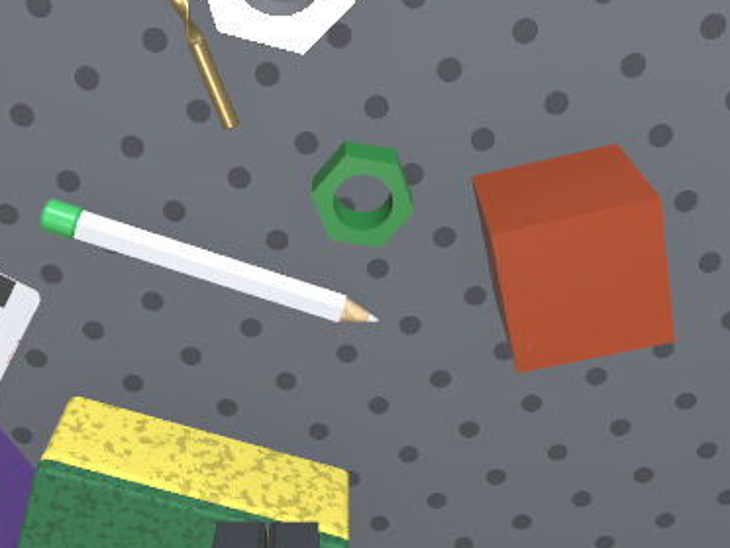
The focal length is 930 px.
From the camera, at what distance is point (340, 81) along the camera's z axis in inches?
10.25

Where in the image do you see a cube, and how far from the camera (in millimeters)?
[575,258], 239 millimeters

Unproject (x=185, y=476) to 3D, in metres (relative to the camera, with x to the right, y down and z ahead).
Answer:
(-0.056, 0.063, 0.287)

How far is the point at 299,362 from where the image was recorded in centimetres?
30.1

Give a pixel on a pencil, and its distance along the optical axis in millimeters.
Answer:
[199, 262], 274 millimeters

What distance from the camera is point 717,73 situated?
261 mm

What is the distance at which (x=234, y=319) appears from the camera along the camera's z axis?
0.962 ft

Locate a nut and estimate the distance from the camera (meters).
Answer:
[375,219], 0.271 meters

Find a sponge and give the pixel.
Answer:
[154, 523]

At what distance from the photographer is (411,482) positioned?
32.3 centimetres

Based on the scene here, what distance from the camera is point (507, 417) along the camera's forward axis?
31.1 centimetres

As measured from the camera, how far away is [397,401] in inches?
12.12

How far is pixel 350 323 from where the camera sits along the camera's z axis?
29.5 centimetres
